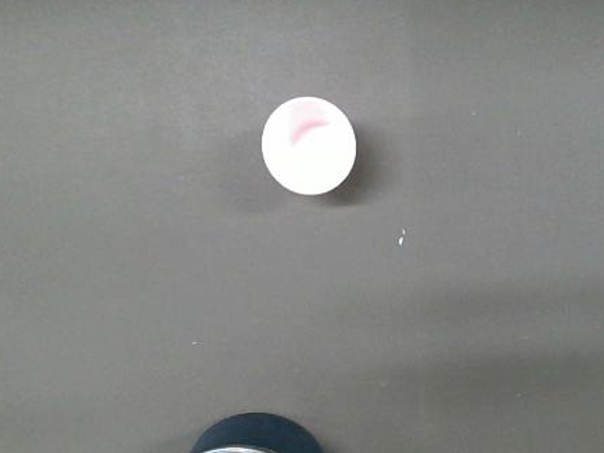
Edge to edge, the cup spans 8.0cm.
